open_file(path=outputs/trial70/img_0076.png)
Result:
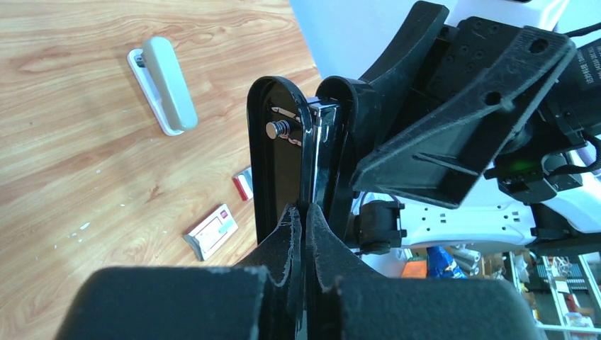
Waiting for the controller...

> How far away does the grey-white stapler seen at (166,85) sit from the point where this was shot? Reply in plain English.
It's roughly 13.1 inches from the lens.
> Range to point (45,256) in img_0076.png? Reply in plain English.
About 10.0 inches from the camera.
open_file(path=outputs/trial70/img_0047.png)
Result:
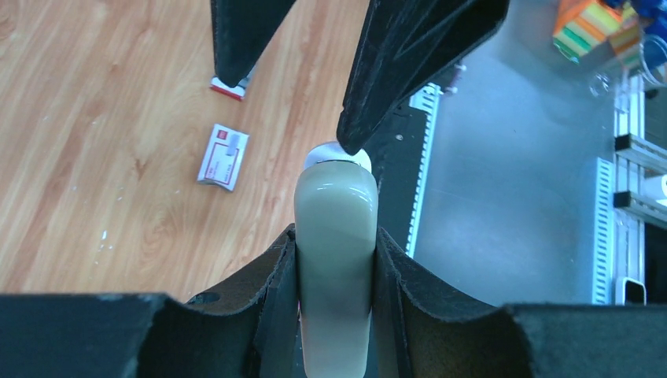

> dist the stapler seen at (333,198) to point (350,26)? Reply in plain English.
approx 17.0 inches
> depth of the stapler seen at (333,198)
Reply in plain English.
The stapler seen at (333,198) sits about 4.1 inches away.
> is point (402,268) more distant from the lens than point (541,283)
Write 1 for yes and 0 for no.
0
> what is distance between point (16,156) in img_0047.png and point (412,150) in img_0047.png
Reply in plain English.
I'd say 16.9 inches.
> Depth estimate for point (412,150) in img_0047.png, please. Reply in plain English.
18.3 inches, roughly.
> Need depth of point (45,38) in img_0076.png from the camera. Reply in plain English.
I'd estimate 11.3 inches.
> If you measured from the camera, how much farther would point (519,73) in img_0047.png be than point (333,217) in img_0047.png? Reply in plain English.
18.0 inches.
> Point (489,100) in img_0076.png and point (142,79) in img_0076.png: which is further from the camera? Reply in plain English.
That's point (142,79) in img_0076.png.
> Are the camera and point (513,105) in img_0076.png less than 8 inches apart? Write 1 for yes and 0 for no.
1
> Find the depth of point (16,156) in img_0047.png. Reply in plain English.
The depth is 12.5 inches.
